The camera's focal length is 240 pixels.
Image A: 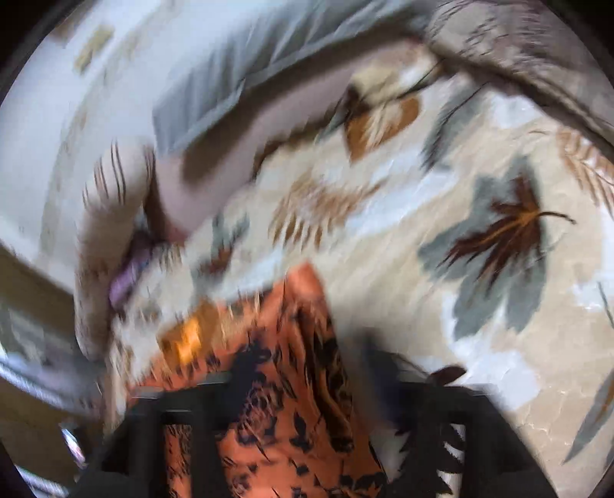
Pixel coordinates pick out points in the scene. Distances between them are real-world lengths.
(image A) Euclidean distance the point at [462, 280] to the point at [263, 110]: 39 cm.
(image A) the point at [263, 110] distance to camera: 33 cm.
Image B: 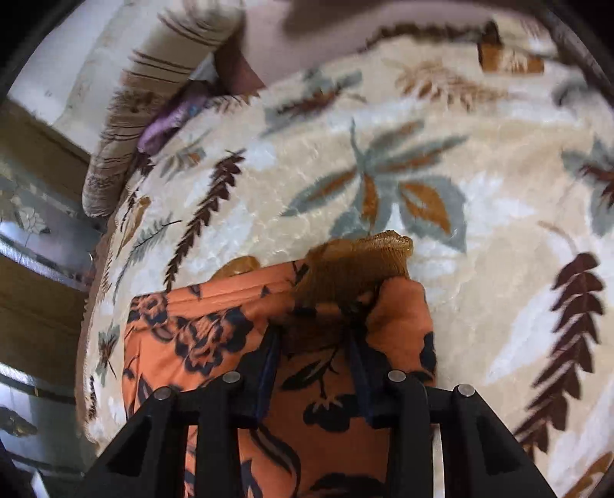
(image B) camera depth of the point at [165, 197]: 34 cm.
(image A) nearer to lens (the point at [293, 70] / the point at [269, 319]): The point at [269, 319].
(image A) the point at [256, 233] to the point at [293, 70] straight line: 29 cm.
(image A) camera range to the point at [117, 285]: 45 cm.
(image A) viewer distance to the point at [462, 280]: 15 cm.
